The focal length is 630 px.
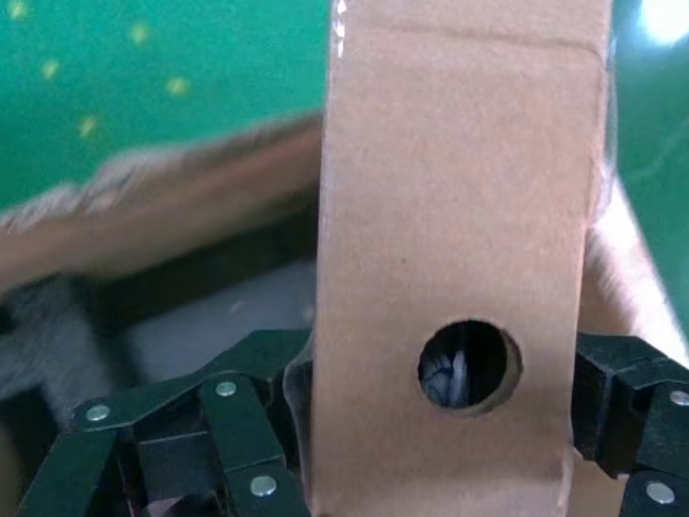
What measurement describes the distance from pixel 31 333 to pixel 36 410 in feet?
0.180

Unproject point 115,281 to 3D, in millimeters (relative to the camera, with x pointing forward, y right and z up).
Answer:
(543, -189, -20)

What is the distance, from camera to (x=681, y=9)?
1.986 feet

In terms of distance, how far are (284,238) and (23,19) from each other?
10.63 inches

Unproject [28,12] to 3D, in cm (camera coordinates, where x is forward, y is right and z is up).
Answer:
(54.0, -25.3, 19.8)

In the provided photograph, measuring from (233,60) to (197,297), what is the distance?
206 mm

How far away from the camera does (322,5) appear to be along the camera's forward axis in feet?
1.860

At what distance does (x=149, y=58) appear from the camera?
1.800ft

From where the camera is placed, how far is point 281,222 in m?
0.561

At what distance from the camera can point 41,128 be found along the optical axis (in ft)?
1.758

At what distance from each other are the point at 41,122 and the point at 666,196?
56.2 centimetres

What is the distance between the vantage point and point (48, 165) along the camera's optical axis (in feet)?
1.749

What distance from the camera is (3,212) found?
526 millimetres

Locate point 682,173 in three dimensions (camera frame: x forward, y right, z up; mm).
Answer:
(598, 334, 85)

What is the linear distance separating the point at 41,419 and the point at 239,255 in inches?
7.76

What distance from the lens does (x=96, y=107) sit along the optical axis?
1.776 ft

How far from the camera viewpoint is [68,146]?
1.760ft

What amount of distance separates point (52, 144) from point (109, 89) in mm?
64
